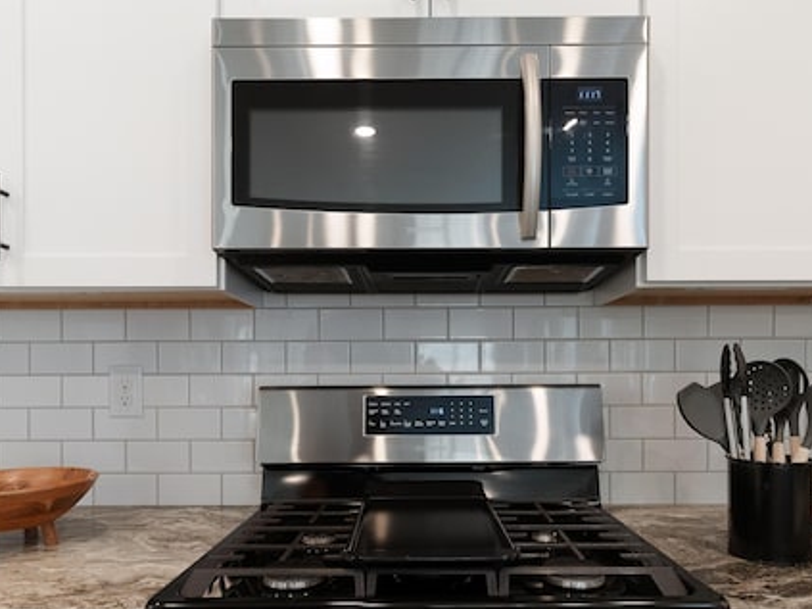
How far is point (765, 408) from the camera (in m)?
1.28
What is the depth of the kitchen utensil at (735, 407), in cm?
125.6
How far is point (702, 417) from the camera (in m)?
1.31
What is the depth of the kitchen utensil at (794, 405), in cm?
124.5
